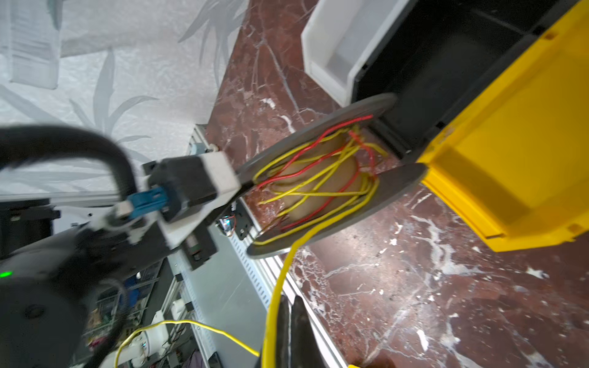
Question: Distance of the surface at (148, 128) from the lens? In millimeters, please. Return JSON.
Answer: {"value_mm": 651}

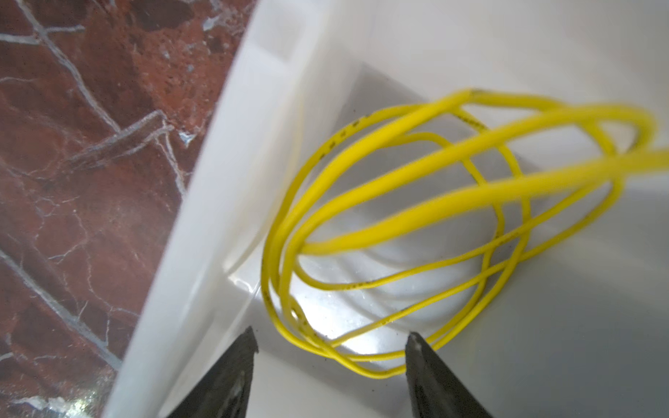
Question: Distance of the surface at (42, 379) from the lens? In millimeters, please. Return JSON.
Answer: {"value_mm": 150}

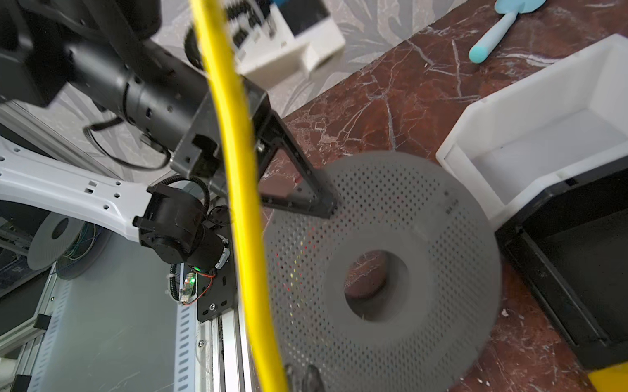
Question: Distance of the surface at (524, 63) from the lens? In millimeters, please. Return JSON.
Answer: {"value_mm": 436}

